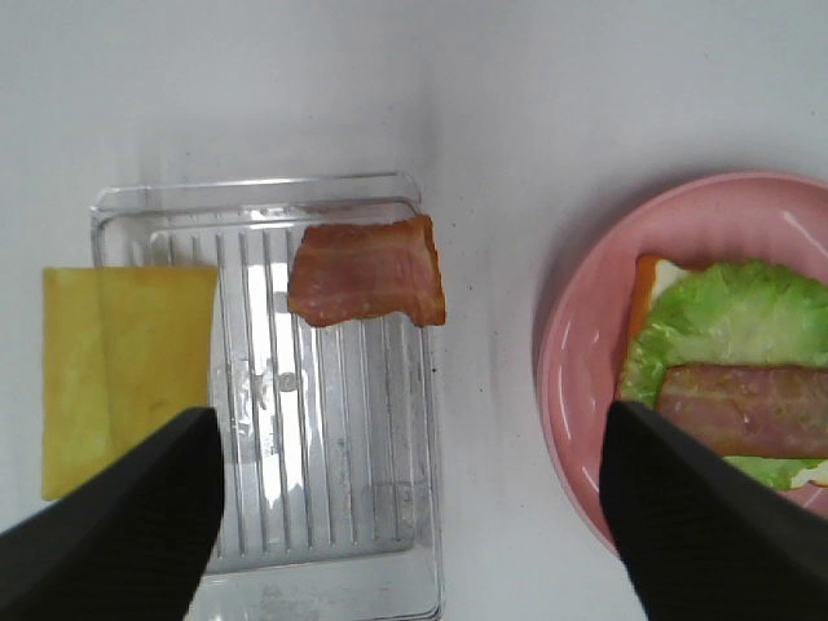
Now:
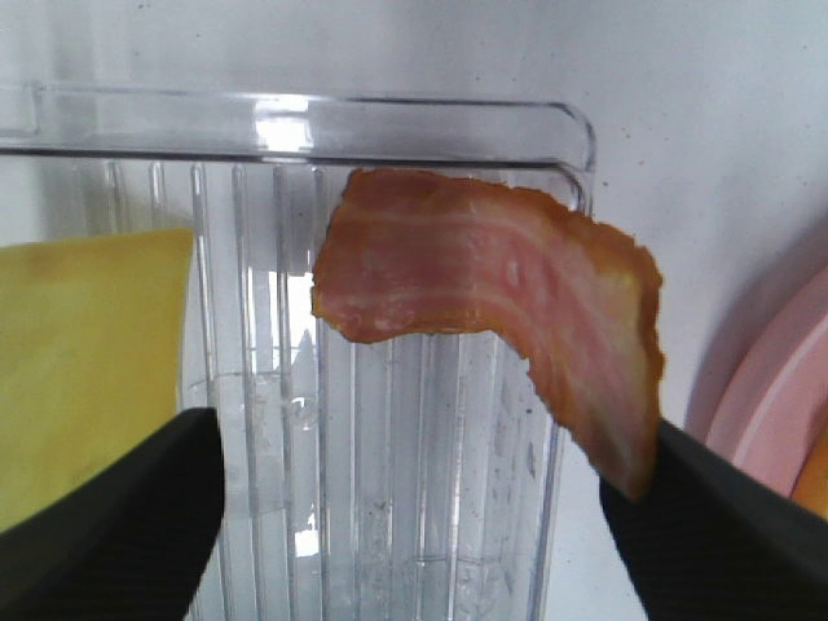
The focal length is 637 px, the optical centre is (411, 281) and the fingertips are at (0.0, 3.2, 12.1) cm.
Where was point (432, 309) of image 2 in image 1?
[360, 303]
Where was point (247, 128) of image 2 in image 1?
[245, 203]
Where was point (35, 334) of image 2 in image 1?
[136, 313]
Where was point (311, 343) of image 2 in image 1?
[289, 336]
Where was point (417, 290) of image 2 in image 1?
[349, 292]
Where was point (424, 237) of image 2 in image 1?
[351, 261]
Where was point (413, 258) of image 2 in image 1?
[345, 273]
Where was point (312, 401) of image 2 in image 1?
[292, 374]
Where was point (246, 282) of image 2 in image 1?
[248, 300]
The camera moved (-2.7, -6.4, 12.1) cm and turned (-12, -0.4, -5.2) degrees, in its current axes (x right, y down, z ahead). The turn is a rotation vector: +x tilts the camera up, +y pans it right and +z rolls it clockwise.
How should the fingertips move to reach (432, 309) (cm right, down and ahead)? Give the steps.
Match in image 1: (360, 303)
Lens distortion: small
Corrected for the turn = (360, 303) rotated by (12, 0.4, 5.2) degrees = (368, 164)
Disparity in y = 164 - 309 = -145 px
Pixels from centre = 164 - 281 = -117 px
Depth = (focal length × move down - pixels from centre × move ahead) / disparity = (637 × (-6.4) - (-117) × 12.1) / (-145) = (-4076.8 - (-1415.7)) / (-145) = -2661.1 / (-145) = 18.4 cm
Right of the camera = (x - centre x) × depth / focal length = (432 - 411) × 18.4 / 637 = 0.6 cm
Down from the camera = (y - centre y) × depth / focal length = (309 - 281) × 18.4 / 637 = 0.8 cm
From the fingertips = (right, down, depth) - fingertips = (0.6, 0.8, 18.4) - (0.0, 3.2, 12.1) = (0.6, -2.4, 6.3) cm
Is that point where the fingertips would close? no
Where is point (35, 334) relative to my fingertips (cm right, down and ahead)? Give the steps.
Match in image 1: (136, 313)
Lens distortion: small
Corrected for the turn = (136, 313) rotated by (12, 0.4, 5.2) degrees = (141, 154)
Disparity in y = 154 - 334 = -180 px
Pixels from centre = 154 - 281 = -127 px
Depth = (focal length × move down - pixels from centre × move ahead) / disparity = (637 × (-6.4) - (-127) × 12.1) / (-180) = (-4076.8 - (-1536.7)) / (-180) = -2540.1 / (-180) = 14.1 cm
Right of the camera = (x - centre x) × depth / focal length = (35 - 411) × 14.1 / 637 = -8.3 cm
Down from the camera = (y - centre y) × depth / focal length = (334 - 281) × 14.1 / 637 = 1.2 cm
From the fingertips = (right, down, depth) - fingertips = (-8.3, 1.2, 14.1) - (0.0, 3.2, 12.1) = (-8.3, -2.0, 2.0) cm
Is that point where the fingertips would close? no
